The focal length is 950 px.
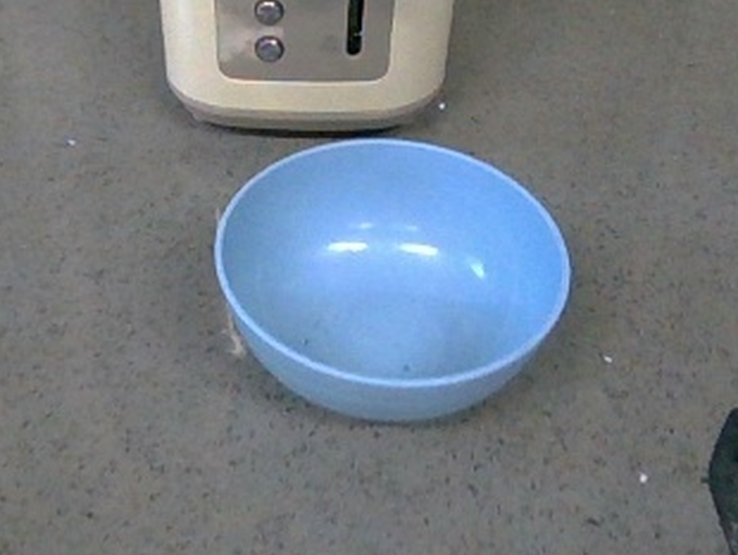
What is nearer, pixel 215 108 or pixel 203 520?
pixel 203 520

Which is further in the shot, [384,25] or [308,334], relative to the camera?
[384,25]

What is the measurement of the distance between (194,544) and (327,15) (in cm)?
24.6

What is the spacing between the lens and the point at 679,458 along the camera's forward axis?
1.222ft

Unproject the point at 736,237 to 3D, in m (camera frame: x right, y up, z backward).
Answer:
(0.167, 0.019, -0.469)

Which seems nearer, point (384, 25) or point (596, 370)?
point (596, 370)

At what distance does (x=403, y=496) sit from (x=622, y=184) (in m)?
0.221

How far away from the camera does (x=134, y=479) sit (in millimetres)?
349

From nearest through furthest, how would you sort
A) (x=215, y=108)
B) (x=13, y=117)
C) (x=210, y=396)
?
(x=210, y=396) < (x=215, y=108) < (x=13, y=117)

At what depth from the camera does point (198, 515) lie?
1.114ft

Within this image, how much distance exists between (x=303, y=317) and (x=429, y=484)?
0.091 metres

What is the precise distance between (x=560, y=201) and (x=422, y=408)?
17.8 cm

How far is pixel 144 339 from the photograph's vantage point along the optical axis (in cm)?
40.1

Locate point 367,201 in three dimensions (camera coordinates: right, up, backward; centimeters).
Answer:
(-0.1, 3.4, -42.7)

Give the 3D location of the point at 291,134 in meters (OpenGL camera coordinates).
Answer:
(-0.042, 0.077, -0.512)

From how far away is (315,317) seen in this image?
1.339 ft

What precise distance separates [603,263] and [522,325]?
87 millimetres

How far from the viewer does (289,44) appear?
0.453 meters

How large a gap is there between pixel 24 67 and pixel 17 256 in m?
0.176

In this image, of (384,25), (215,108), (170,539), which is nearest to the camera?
(170,539)

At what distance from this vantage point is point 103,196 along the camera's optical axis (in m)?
0.470

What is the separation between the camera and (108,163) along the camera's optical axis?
0.490m

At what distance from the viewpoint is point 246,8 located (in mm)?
438
